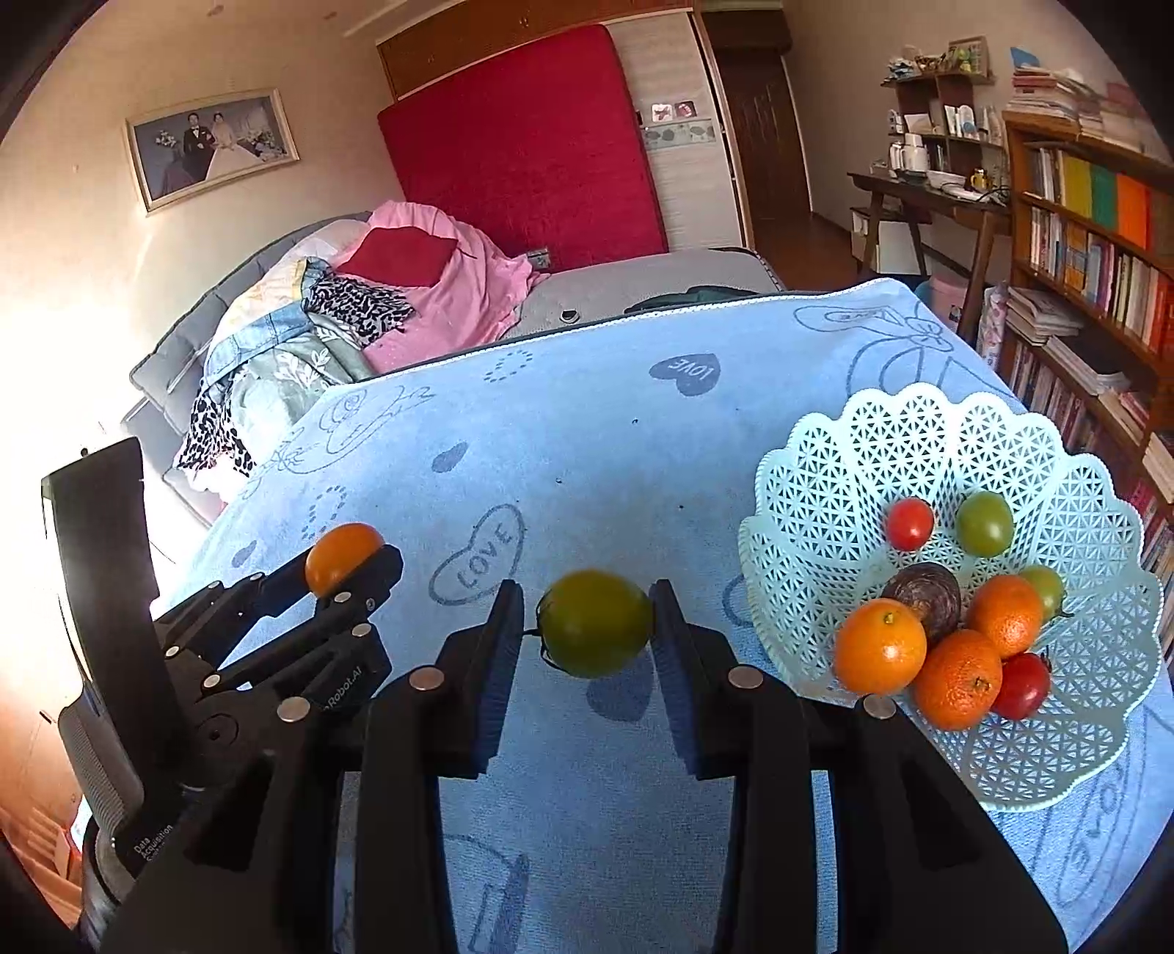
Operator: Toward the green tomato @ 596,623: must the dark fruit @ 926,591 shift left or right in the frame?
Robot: left
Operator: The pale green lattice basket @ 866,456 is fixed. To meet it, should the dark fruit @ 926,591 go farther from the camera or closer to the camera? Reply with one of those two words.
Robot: farther
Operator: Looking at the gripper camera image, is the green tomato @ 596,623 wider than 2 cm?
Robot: yes
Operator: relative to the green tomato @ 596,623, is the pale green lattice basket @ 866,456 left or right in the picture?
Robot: right
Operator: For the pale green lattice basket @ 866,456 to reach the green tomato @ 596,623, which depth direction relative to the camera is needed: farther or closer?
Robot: closer
